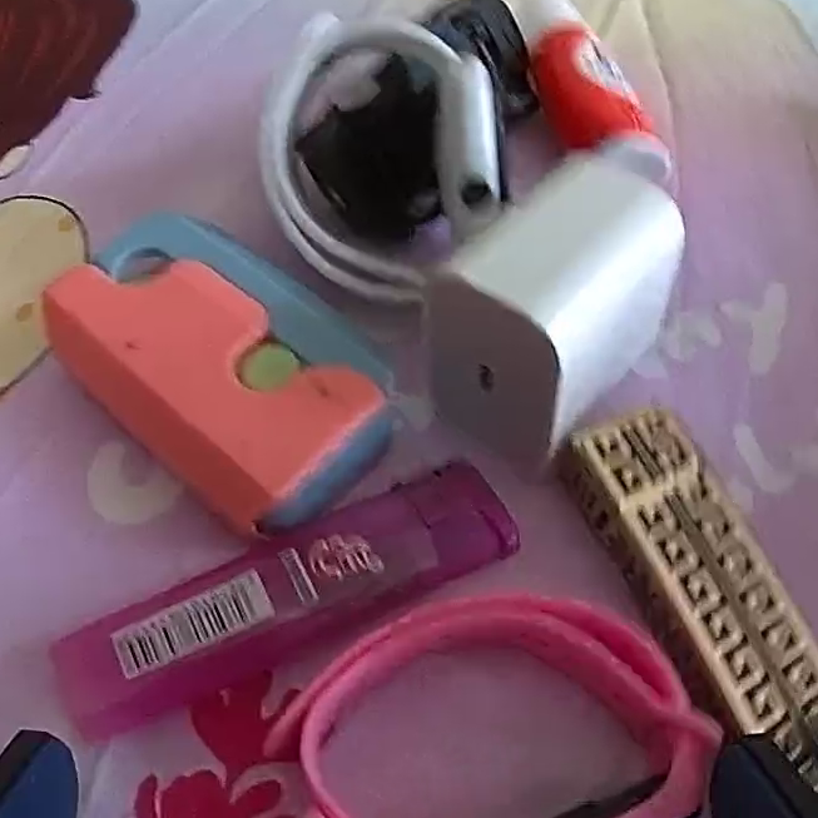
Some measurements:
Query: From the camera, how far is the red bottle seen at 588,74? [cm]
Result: About 15.4 cm.
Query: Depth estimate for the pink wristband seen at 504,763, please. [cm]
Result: About 11.9 cm.
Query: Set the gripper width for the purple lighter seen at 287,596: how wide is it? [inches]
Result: About 0.8 in.
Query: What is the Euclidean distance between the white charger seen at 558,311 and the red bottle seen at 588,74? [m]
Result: About 0.090 m.
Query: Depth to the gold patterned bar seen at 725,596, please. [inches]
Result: About 4.6 in.
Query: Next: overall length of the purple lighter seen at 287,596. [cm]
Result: About 8.0 cm.
